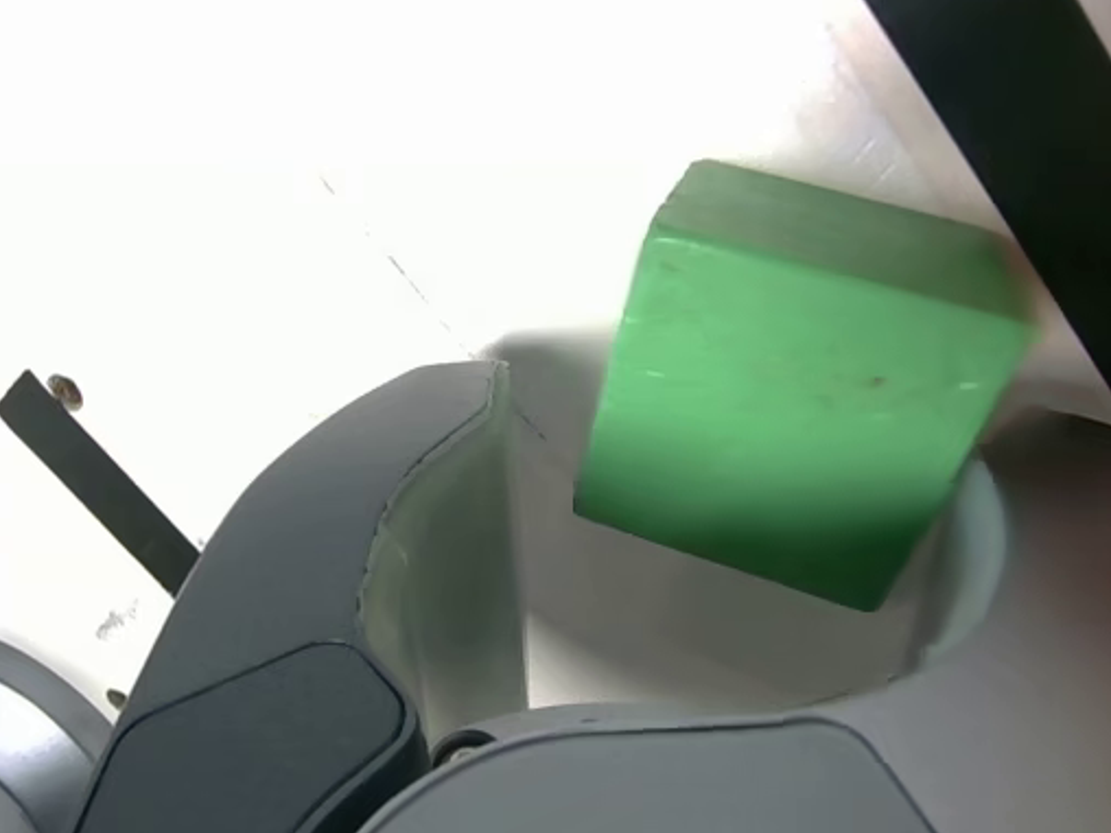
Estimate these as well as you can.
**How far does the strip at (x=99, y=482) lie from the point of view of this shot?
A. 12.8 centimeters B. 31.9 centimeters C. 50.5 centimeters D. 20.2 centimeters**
D.

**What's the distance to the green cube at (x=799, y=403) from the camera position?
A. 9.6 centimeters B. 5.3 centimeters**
A.

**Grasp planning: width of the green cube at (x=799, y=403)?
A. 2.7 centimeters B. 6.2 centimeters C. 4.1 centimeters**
C.

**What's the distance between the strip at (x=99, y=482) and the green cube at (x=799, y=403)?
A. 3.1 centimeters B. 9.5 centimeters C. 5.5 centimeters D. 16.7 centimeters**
D.

